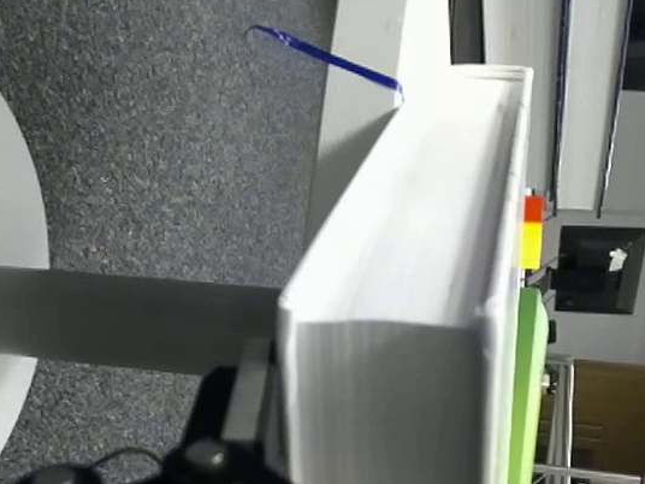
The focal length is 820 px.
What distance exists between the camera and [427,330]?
13.2 cm

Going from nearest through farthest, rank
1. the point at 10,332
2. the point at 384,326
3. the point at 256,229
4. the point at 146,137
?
the point at 384,326 → the point at 10,332 → the point at 146,137 → the point at 256,229

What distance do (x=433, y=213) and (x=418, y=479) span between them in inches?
2.33

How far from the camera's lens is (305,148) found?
2.628 metres

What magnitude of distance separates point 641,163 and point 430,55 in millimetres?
4995

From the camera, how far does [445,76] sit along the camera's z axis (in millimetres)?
292

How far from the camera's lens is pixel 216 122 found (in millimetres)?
1961

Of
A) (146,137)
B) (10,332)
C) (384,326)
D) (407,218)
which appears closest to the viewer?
(384,326)

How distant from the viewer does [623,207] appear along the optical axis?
5.147m

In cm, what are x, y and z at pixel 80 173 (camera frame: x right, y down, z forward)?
(-41.0, -11.5, 141.5)

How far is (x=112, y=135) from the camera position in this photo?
151.5 centimetres

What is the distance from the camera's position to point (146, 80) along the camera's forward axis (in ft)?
5.338

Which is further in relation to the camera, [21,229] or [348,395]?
[21,229]

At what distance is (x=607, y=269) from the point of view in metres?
3.584

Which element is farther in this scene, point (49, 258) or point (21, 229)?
point (49, 258)

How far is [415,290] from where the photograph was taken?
144mm

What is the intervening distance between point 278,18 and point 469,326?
229.5 cm

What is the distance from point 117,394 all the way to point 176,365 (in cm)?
79.7

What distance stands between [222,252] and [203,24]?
1.780 feet

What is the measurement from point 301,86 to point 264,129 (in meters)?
0.342

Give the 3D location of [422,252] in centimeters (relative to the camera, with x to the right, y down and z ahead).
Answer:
(1.9, 0.2, 15.8)

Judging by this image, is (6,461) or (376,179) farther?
(6,461)

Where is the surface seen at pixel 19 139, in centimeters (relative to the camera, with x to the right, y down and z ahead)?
(-44.1, -15.0, 122.0)
